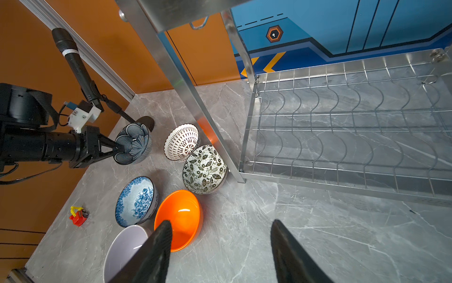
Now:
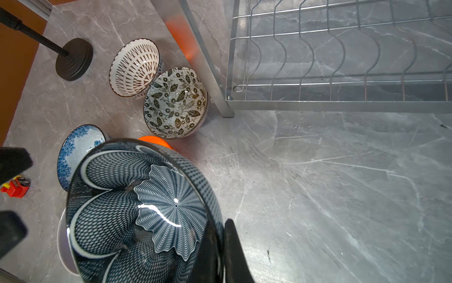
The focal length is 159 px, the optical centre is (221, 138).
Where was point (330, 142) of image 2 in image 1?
[320, 213]
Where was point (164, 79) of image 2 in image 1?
[199, 151]
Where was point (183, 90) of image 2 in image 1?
[211, 159]
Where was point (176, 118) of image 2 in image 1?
[204, 178]
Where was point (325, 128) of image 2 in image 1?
[315, 200]
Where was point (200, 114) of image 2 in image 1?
[221, 177]
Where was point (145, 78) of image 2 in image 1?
[186, 147]
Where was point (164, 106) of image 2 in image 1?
[196, 169]
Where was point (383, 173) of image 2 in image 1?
[365, 247]
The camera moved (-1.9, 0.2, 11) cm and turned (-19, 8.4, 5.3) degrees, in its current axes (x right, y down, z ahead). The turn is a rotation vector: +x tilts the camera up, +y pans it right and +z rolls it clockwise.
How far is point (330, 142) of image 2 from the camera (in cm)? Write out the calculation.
Match in image 1: (320, 213)
Lens distortion: small, but non-square pixels can throw off triangulation
Depth by eye: about 23.7 cm
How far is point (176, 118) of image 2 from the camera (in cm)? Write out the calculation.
Match in image 1: (204, 178)
Lens distortion: small
Corrected for the turn = (204, 178) rotated by (19, -8.4, -5.3) degrees = (182, 127)
Disparity in y = 127 - 118 = 9 px, too small to triangulate
Depth by eye: about 30.1 cm
